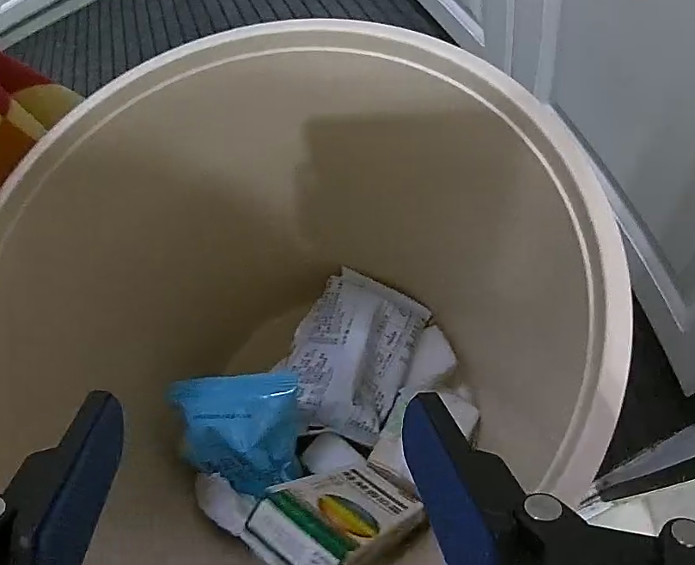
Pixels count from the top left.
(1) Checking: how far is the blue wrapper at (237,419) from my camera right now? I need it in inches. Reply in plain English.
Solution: Along the camera's viewing axis, the blue wrapper at (237,419) is 11.7 inches out.
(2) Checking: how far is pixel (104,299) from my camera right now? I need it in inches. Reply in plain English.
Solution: Along the camera's viewing axis, pixel (104,299) is 10.8 inches out.
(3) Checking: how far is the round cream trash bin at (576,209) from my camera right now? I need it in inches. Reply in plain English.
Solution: Along the camera's viewing axis, the round cream trash bin at (576,209) is 6.8 inches out.
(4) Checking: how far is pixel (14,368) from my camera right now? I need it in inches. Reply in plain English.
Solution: Along the camera's viewing axis, pixel (14,368) is 7.8 inches out.
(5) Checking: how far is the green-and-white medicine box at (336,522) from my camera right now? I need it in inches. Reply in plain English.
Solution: Along the camera's viewing axis, the green-and-white medicine box at (336,522) is 8.8 inches out.
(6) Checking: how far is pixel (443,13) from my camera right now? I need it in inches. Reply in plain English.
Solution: Along the camera's viewing axis, pixel (443,13) is 29.1 inches out.
